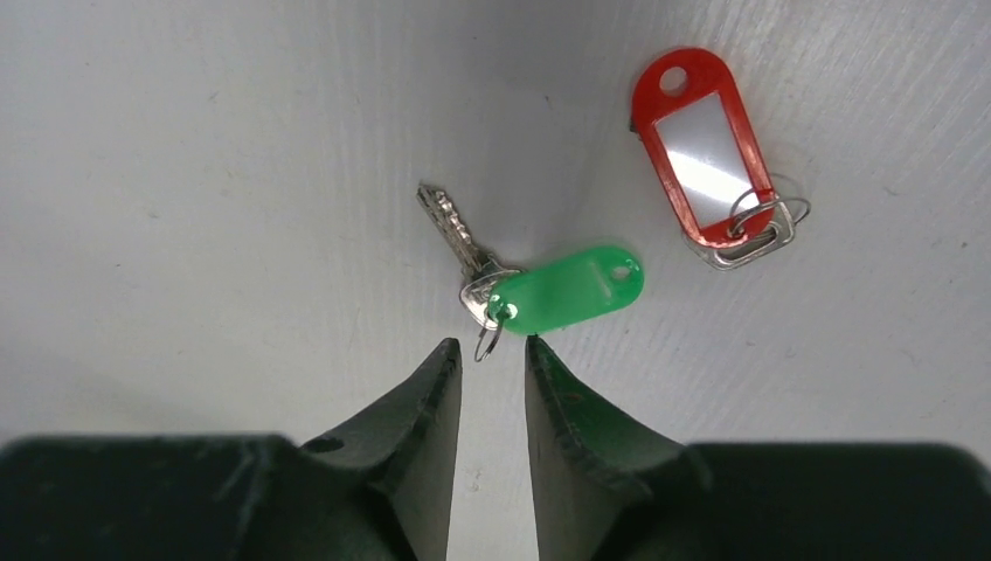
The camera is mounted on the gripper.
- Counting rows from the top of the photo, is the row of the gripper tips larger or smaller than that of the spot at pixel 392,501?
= smaller
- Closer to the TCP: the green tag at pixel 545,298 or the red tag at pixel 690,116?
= green tag
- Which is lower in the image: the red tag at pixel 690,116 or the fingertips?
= the fingertips
